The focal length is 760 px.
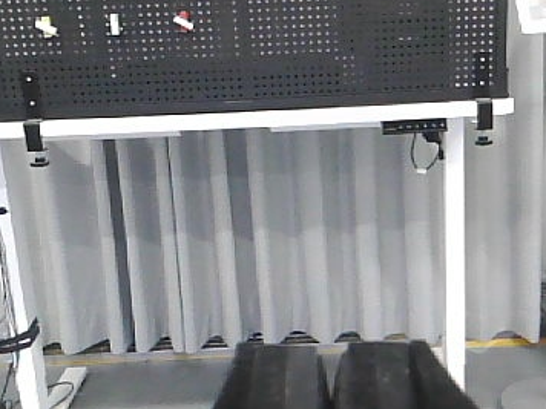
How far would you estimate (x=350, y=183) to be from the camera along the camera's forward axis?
221.4cm

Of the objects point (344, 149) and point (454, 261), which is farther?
point (344, 149)

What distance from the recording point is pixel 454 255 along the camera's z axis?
1.784 m

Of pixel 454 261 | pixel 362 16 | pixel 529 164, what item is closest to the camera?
pixel 362 16

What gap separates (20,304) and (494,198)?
1309 mm

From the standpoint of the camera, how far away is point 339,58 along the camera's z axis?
1.458 meters

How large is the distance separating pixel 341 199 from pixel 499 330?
64.3cm

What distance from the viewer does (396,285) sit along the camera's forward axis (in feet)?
7.579

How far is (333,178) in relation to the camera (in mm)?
2229

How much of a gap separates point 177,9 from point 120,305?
45.34 inches

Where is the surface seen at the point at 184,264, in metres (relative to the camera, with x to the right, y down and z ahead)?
(-0.258, 0.177, 2.275)

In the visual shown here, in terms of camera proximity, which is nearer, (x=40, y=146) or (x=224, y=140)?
(x=40, y=146)

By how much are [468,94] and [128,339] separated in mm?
1377

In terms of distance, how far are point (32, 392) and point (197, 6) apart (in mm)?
1060

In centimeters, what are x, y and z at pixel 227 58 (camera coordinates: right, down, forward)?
(-8.6, -27.8, 146.1)

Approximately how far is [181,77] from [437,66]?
0.495m

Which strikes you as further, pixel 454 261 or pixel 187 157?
pixel 187 157

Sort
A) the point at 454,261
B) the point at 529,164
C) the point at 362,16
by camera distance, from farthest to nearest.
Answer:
the point at 529,164 > the point at 454,261 > the point at 362,16

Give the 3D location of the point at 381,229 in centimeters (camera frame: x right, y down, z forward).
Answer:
(32.3, 7.4, 225.9)

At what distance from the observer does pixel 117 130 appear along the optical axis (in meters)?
1.485

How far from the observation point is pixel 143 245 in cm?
229.1

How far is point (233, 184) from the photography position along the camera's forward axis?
223.6 cm

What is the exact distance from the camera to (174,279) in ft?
7.546
